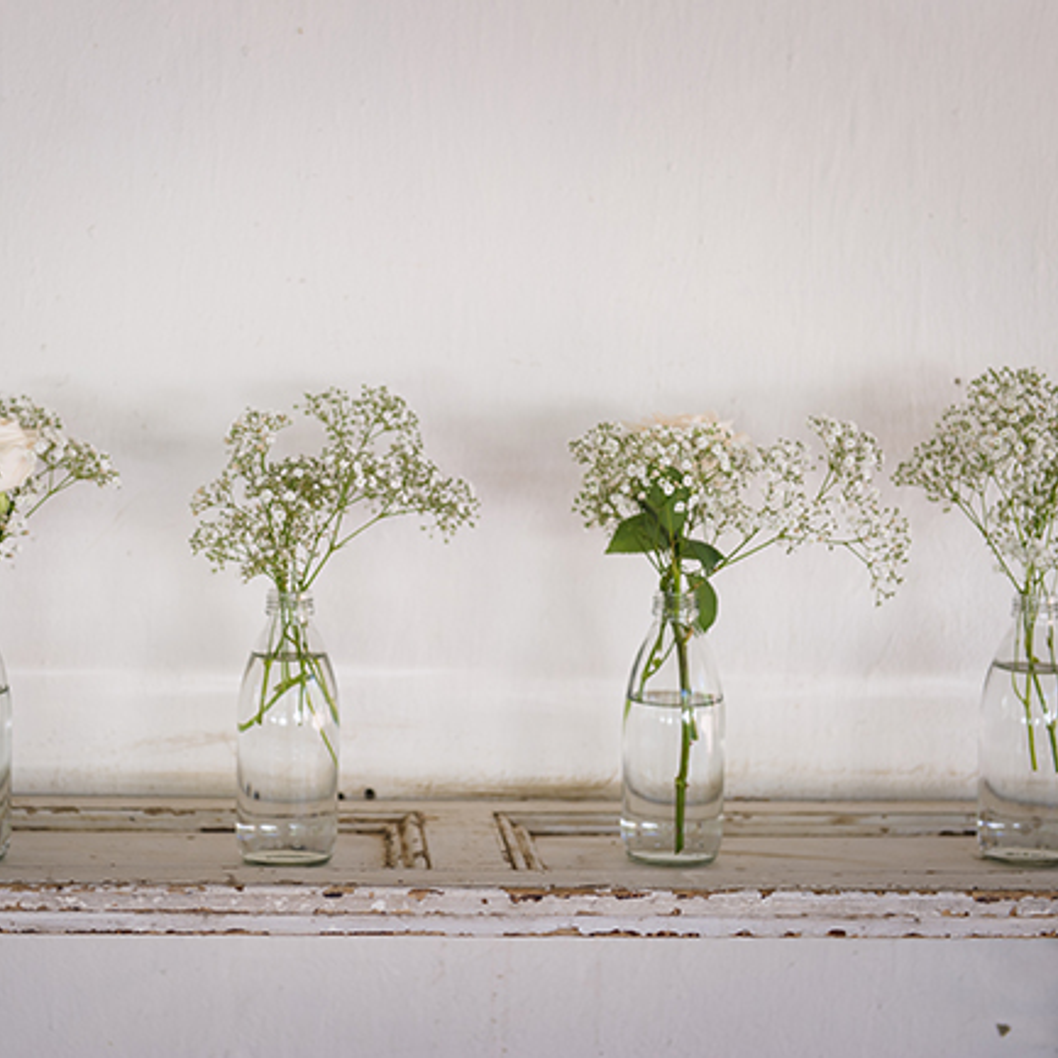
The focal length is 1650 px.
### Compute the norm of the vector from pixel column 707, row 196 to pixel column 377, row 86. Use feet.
Roughly 0.9 ft.

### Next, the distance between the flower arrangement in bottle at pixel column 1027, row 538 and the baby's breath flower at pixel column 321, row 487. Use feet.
Roughly 1.8 ft.

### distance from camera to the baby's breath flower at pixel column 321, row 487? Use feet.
Roughly 3.8 ft.

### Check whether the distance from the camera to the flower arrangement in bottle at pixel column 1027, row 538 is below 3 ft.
No.

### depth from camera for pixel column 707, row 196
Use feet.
Roughly 4.3 ft.

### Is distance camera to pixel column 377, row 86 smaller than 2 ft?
No.

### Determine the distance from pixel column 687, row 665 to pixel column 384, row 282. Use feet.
Roughly 1.3 ft.

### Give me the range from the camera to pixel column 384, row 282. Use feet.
Roughly 4.3 ft.

